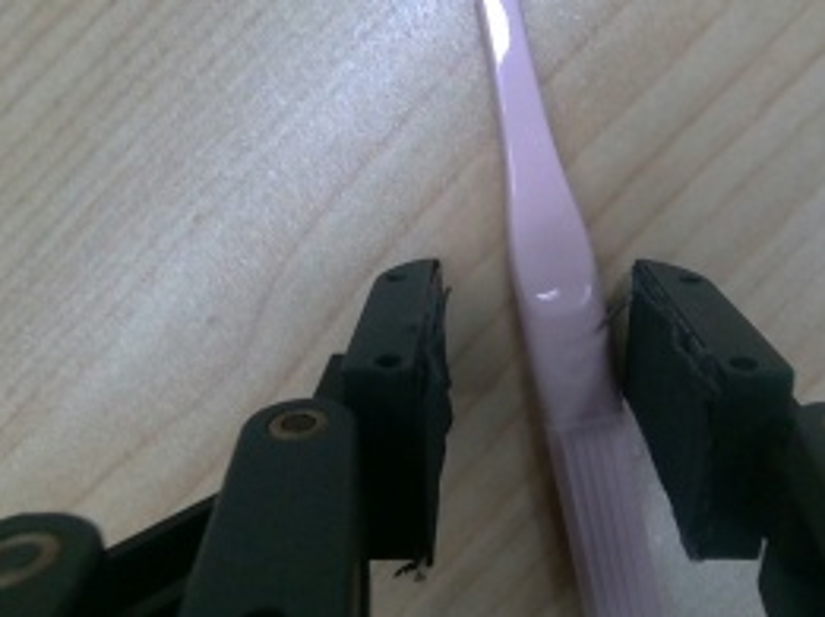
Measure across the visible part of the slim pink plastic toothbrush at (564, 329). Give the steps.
True size ≈ 1.2 cm
Endpoints: (526, 338), (603, 321)
Apparent size = √((603 - 526)² + (338 - 321)²) = 79 px
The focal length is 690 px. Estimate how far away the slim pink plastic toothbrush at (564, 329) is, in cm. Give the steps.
Distance = focal length · true size / apparent size = 690 · 1.2 / 79 = 10.5 cm
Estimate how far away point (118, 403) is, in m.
0.11
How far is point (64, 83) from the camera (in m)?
0.10
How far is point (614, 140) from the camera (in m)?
0.11
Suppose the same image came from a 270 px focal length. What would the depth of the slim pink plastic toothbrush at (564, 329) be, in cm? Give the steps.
Distance = focal length · true size / apparent size = 270 · 1.2 / 79 = 4.1 cm
